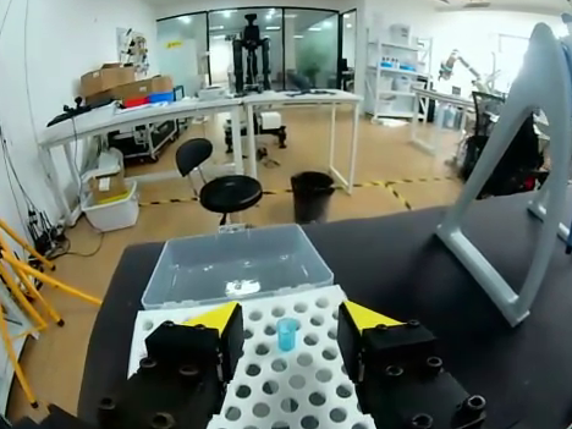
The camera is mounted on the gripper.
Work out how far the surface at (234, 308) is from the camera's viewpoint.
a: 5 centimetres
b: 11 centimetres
b
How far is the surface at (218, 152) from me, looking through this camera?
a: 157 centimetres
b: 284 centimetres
b
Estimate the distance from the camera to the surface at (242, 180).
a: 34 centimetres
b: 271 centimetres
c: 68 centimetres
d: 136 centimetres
d
